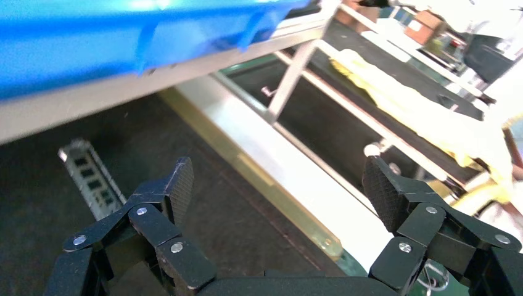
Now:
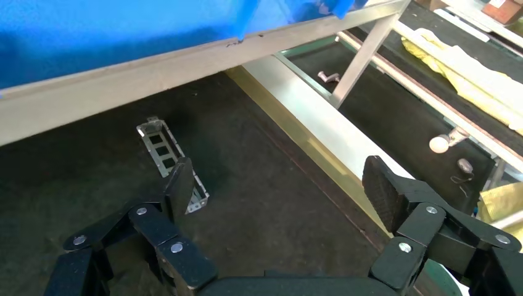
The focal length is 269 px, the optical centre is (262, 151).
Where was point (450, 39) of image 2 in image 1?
[373, 58]
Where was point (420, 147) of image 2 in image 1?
[356, 153]
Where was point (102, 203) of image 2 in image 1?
[17, 230]
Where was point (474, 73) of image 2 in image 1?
[390, 89]
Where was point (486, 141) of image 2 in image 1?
[403, 147]
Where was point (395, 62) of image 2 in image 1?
[326, 79]
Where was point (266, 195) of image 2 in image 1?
[194, 209]
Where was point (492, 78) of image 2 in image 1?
[406, 93]
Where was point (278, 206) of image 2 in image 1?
[206, 218]
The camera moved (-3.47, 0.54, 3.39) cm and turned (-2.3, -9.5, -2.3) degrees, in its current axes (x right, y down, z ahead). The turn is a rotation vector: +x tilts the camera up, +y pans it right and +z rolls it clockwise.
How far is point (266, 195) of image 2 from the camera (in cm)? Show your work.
In image 1: (194, 209)
Lens distortion: small
Without the rotation = (194, 209) rotated by (2.3, 9.5, 2.3) degrees = (238, 195)
Disparity in x = 238 - 266 = -28 px
Pixels from centre = 238 - 262 = -24 px
Depth = (focal length · move right - pixels from centre · move ahead) / disparity = (269 · (-3.47) - (-24) · 3.39) / (-28) = (-933.43 - (-81.36)) / (-28) = -852.07 / (-28) = 30.4 cm
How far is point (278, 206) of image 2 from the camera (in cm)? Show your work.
In image 1: (206, 218)
Lens distortion: small
Without the rotation = (206, 218) rotated by (2.3, 9.5, 2.3) degrees = (249, 204)
Disparity in x = 249 - 278 = -29 px
Pixels from centre = 249 - 262 = -13 px
Depth = (focal length · move right - pixels from centre · move ahead) / disparity = (269 · (-3.47) - (-13) · 3.39) / (-29) = (-933.43 - (-44.07)) / (-29) = -889.36 / (-29) = 30.7 cm
